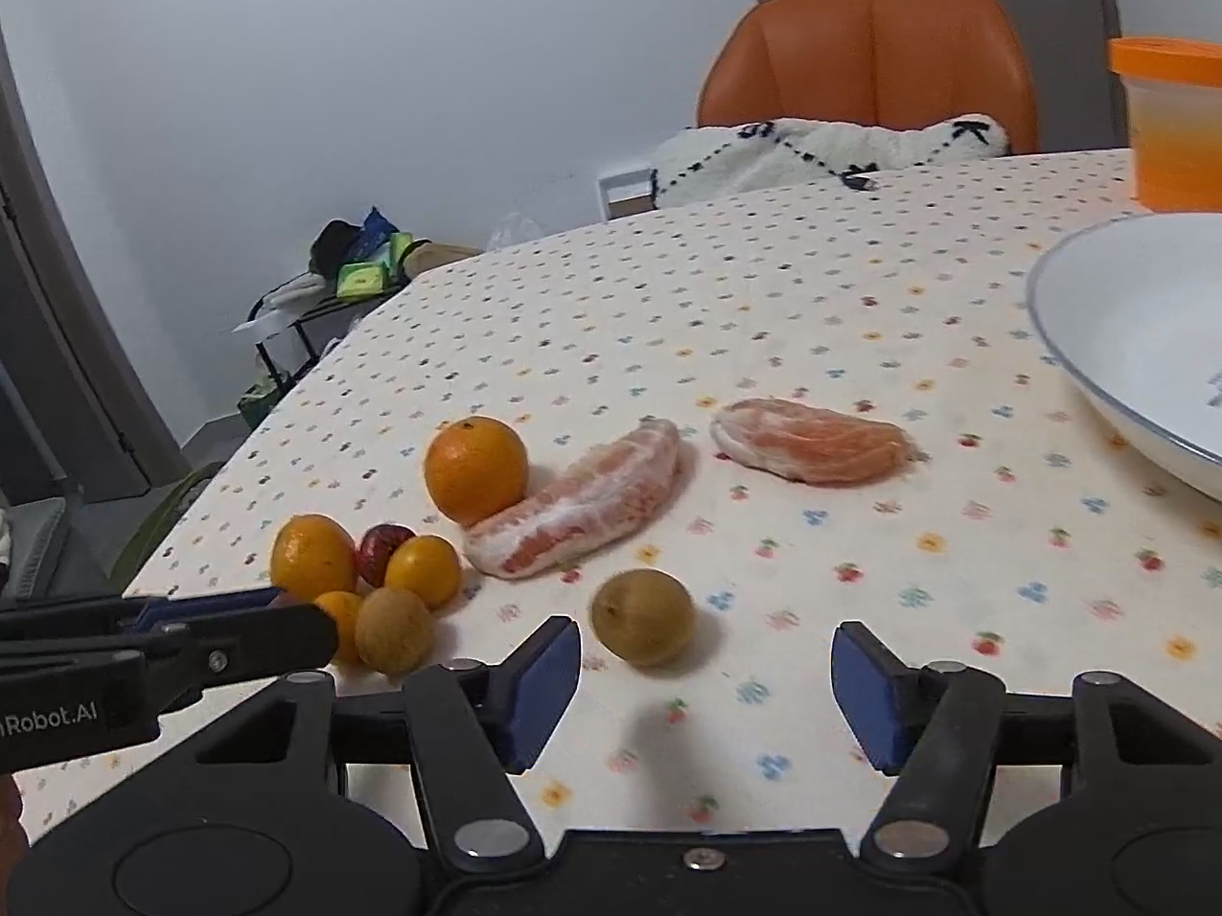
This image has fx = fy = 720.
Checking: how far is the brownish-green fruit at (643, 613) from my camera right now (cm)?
18cm

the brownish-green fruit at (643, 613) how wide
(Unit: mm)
27mm

